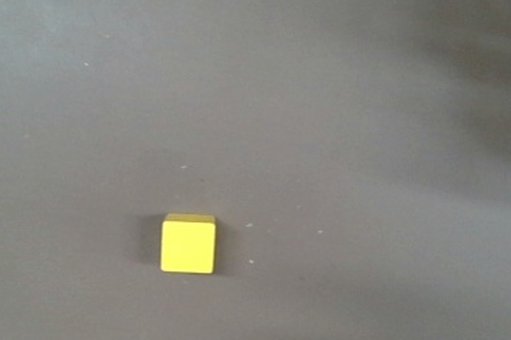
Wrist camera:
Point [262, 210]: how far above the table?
~0 millimetres
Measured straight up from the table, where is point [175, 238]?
~47 millimetres
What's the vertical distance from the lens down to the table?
~550 millimetres
